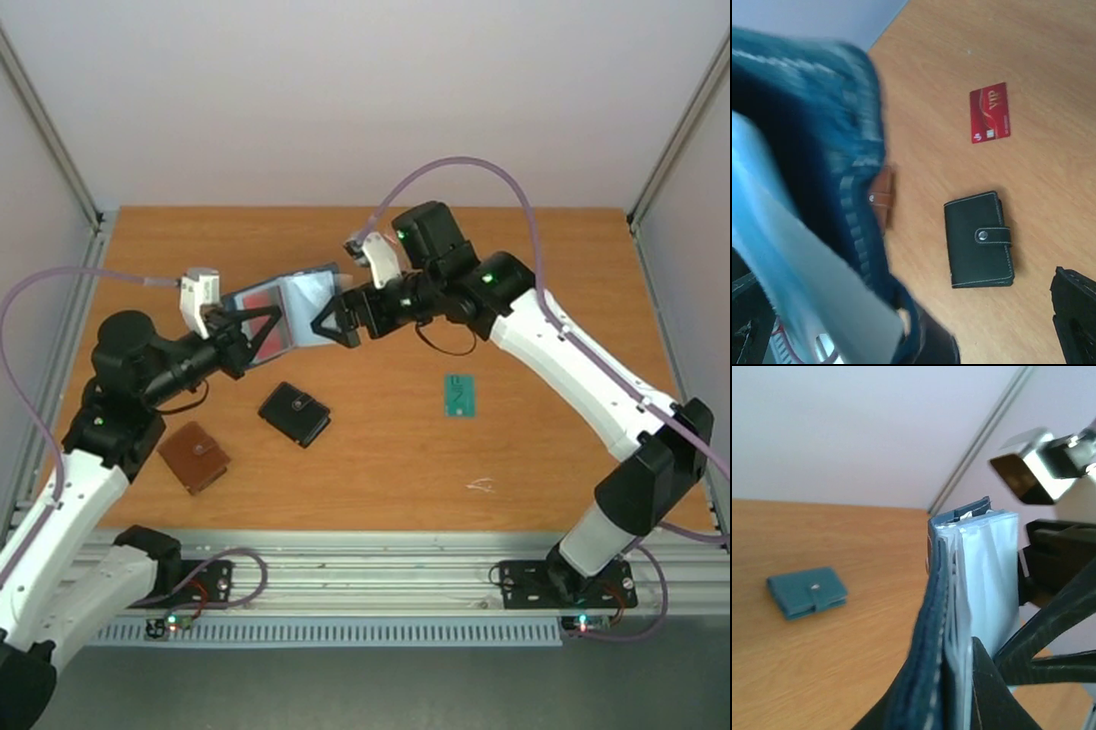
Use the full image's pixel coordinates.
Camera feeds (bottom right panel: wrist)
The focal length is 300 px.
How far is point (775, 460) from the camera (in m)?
0.547
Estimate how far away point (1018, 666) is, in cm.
13.3
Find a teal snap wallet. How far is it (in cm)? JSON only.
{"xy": [806, 593], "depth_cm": 45.5}
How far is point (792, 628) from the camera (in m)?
0.424
